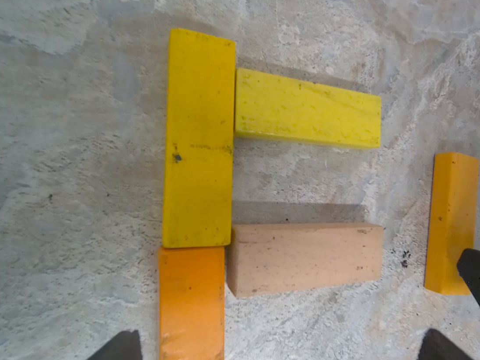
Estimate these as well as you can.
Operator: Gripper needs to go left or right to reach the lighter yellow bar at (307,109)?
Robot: Right
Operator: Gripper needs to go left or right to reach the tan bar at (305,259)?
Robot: Right
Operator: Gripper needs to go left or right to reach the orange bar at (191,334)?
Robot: Left
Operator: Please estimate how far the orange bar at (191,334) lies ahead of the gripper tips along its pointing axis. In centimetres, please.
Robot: 2.2 cm
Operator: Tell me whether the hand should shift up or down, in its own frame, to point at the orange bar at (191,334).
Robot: Down
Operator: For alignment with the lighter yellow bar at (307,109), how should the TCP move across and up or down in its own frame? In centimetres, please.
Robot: Right: 1.5 cm, up: 4.7 cm
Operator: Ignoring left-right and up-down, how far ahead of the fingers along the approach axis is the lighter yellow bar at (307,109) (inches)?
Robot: 3.4 in
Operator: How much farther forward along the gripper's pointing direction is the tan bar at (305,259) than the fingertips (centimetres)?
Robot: 5.1 cm
